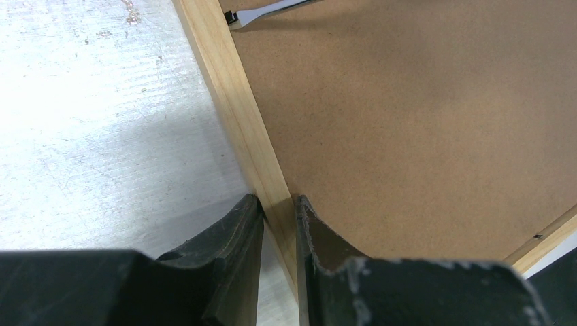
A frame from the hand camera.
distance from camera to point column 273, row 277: 6.5 inches.
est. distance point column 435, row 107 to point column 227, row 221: 6.0 inches.
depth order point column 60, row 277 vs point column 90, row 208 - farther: Point column 90, row 208.
